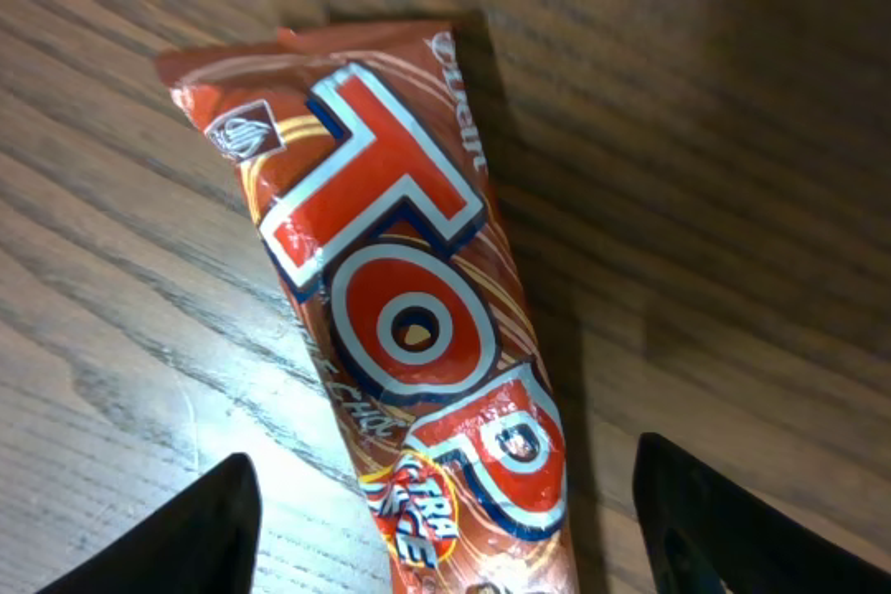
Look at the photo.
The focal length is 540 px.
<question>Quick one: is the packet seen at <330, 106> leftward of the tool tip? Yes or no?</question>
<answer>Yes</answer>
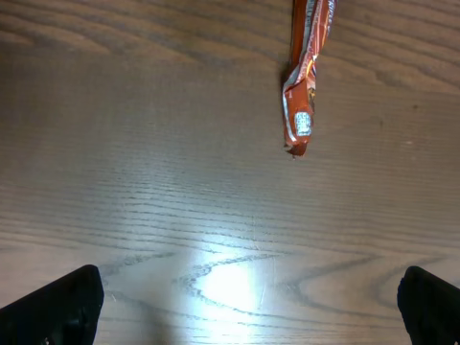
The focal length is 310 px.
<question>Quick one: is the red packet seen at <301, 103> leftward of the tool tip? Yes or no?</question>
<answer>No</answer>
